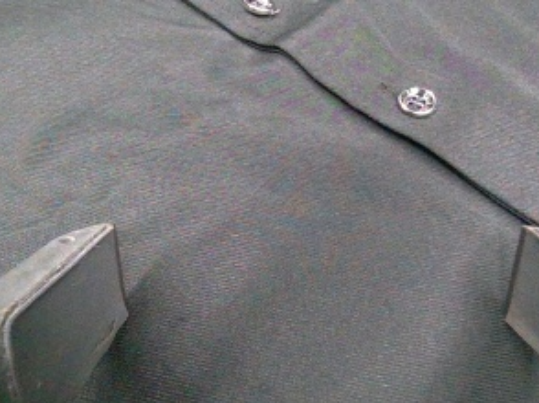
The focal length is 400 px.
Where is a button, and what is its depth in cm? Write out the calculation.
Location: (417, 99)
Edge pixels: (398, 102), (435, 102)
Apparent span = 435 − 398 = 37 px
True span ≈ 1.1 cm
Distance from the camera = focal length × true span ÷ apparent span = 400 × 1.1 ÷ 37 = 11.9 cm
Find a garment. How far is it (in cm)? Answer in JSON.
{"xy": [195, 123], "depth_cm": 11.8}
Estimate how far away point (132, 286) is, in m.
0.094
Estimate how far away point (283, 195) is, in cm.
10.7
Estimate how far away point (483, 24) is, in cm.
13.8
